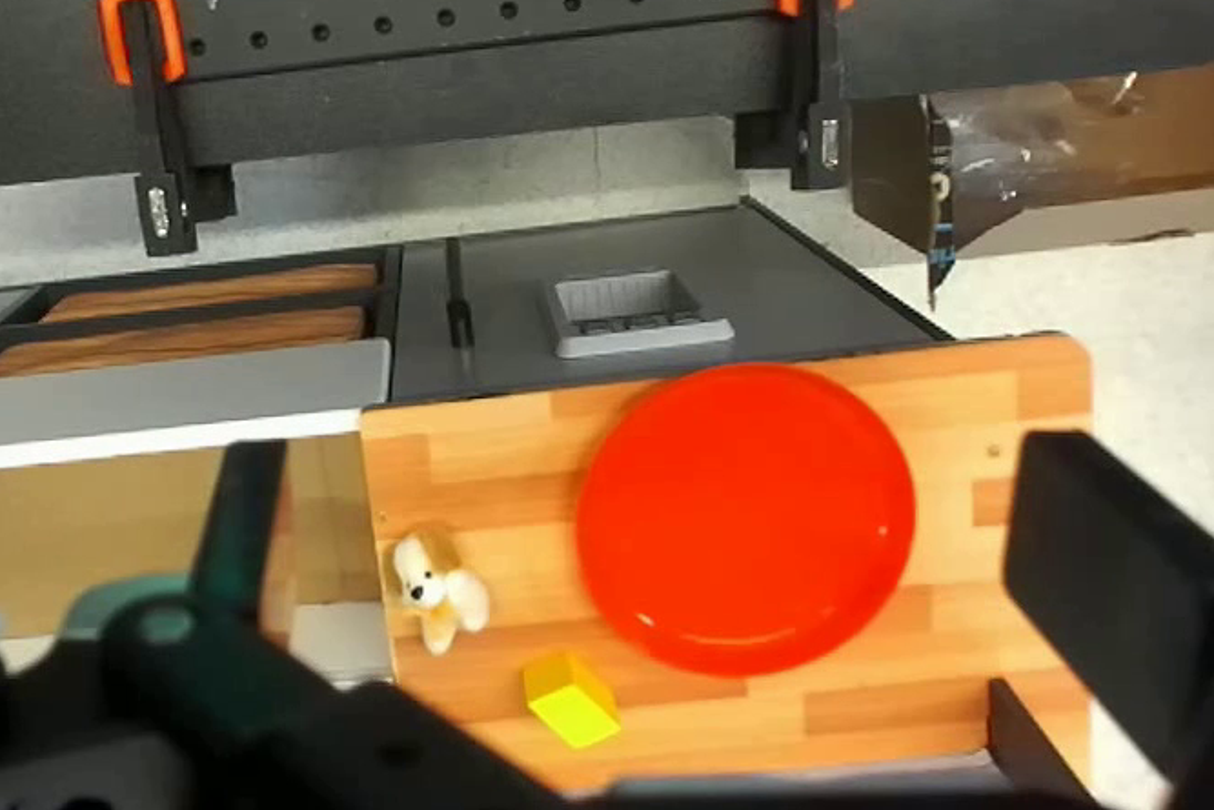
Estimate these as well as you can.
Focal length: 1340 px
[request] Please work out how wide the red plate is. (in inches) Round it.
[reply] 7 inches
[request] Let me know the depth of the red plate. (in inches) Round it.
[reply] 28 inches
[request] Give me the range from the camera to the yellow block at pixel 572,703. (in inches) Round it.
[reply] 28 inches
